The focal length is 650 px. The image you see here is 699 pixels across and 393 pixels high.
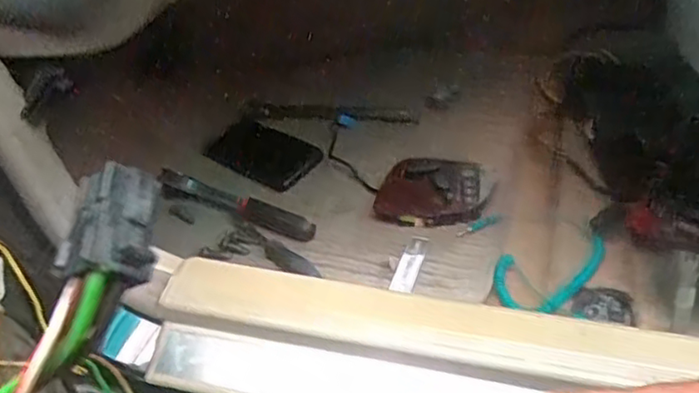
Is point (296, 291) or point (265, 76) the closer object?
point (296, 291)

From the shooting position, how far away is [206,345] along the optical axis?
0.543 meters

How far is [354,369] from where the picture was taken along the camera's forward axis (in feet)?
1.697

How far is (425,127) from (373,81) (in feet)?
0.300

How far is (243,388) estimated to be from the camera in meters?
0.522

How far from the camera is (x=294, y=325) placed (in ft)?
1.725

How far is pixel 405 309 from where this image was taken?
527 millimetres

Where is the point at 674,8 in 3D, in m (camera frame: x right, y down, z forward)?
(0.208, -0.120, 0.415)

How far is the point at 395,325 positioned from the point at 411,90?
0.398 meters

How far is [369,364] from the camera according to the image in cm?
51.6

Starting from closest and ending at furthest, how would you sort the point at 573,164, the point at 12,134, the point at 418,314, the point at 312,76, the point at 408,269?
1. the point at 12,134
2. the point at 418,314
3. the point at 408,269
4. the point at 573,164
5. the point at 312,76

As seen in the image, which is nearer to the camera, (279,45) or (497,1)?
(497,1)

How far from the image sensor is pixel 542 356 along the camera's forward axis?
48.8cm

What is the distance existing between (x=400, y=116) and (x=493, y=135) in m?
0.122

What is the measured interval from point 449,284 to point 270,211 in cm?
21.9

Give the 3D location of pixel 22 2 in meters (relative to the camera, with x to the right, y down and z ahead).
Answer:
(-0.205, -0.122, 0.407)

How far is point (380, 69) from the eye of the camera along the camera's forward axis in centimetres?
82.3

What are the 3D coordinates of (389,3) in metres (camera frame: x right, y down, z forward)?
(0.046, -0.220, 0.740)

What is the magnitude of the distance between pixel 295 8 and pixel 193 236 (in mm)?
299

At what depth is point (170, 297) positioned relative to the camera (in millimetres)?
552

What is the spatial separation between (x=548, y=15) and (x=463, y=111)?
0.175 metres

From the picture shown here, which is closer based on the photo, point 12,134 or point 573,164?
point 12,134

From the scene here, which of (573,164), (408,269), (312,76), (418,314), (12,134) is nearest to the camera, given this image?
(12,134)
